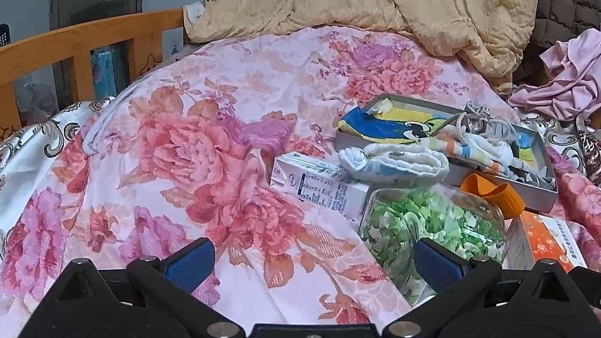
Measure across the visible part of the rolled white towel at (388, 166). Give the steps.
Real span ≈ 10.8 cm
Edges: (343, 168), (448, 164)
Apparent span = √((448 − 343)² + (168 − 164)²) = 105 px
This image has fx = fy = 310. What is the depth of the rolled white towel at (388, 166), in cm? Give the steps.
Distance from the camera = focal length × real span / apparent span = 310 × 10.8 / 105 = 31.9 cm
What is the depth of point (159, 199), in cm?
24.8
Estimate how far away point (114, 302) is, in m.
0.060
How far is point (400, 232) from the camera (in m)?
0.250
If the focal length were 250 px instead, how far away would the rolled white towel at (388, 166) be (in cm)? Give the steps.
Distance from the camera = focal length × real span / apparent span = 250 × 10.8 / 105 = 25.7 cm
